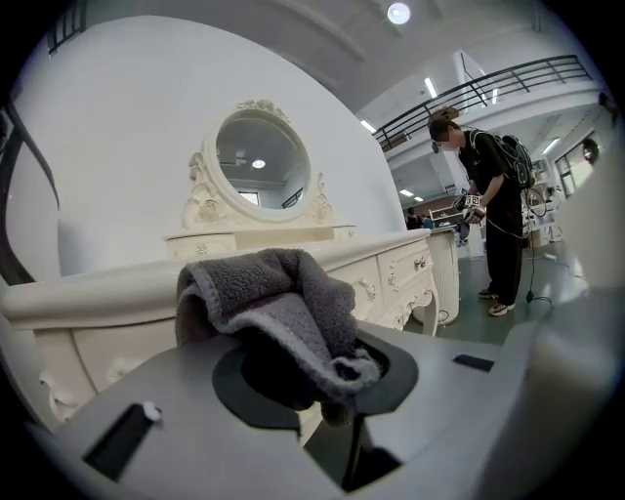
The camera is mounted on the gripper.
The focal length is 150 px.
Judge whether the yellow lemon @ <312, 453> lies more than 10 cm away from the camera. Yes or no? I'd need a view that shows the yellow lemon, and this one doesn't.
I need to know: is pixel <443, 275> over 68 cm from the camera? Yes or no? yes
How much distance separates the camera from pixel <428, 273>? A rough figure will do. 42 cm
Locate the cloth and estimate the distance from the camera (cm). <284, 307>, 7 cm
